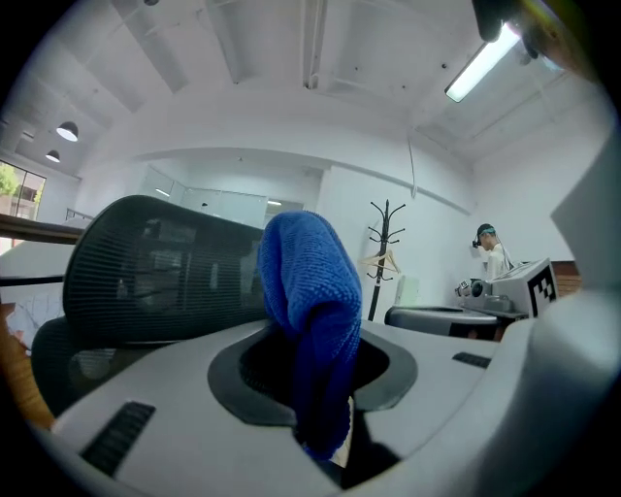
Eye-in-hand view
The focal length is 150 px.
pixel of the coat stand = (x=385, y=239)
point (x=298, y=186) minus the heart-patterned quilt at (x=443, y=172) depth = not in this picture
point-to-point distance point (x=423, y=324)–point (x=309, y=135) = 186 cm
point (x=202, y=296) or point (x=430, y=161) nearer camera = point (x=202, y=296)
